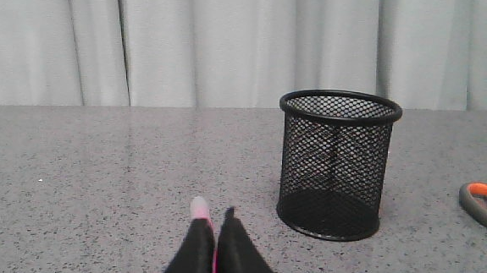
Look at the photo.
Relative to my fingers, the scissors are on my right.
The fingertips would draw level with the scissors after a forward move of 23.4cm.
